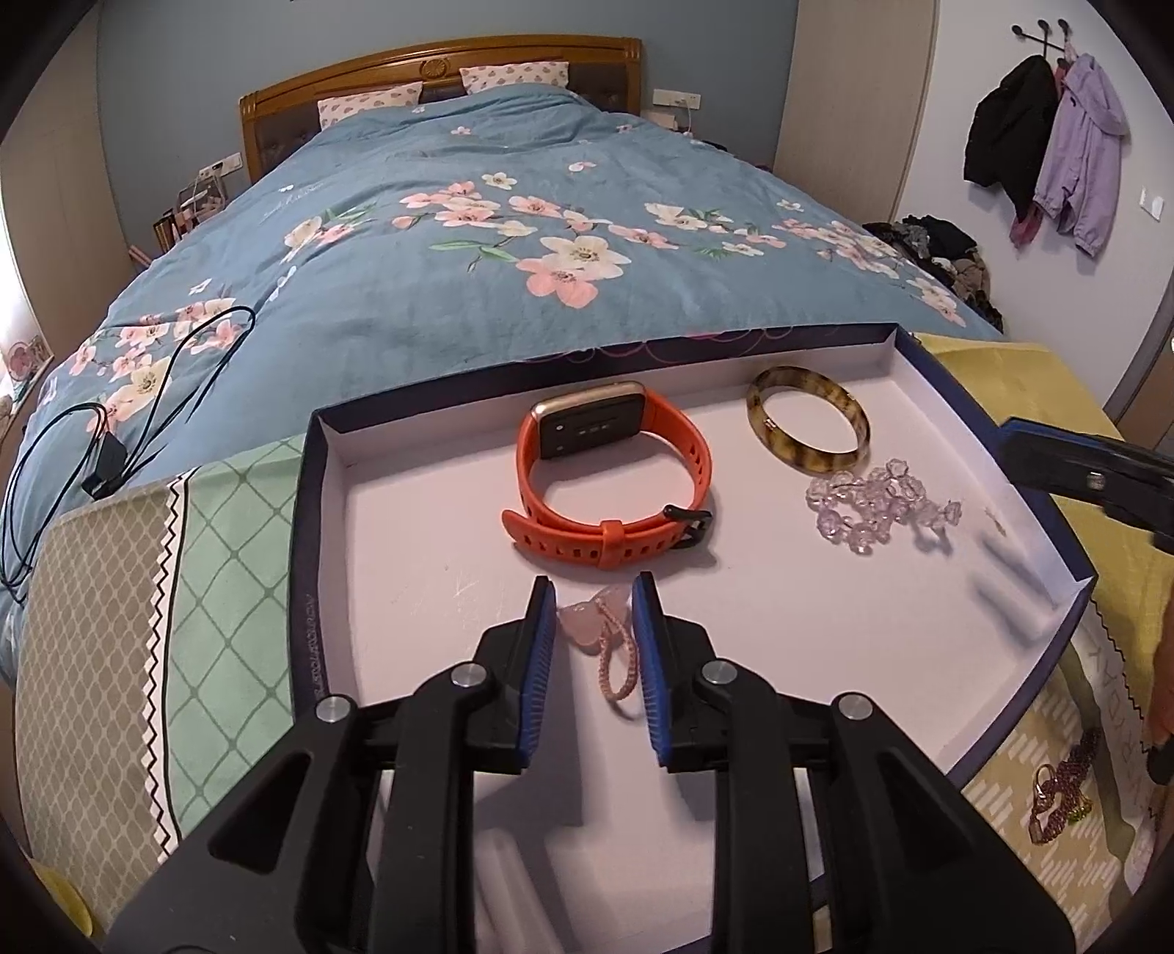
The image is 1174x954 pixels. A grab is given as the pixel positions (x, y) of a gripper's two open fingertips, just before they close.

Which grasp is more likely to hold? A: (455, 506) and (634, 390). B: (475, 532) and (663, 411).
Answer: B

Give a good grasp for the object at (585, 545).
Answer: [[489, 466], [731, 498]]

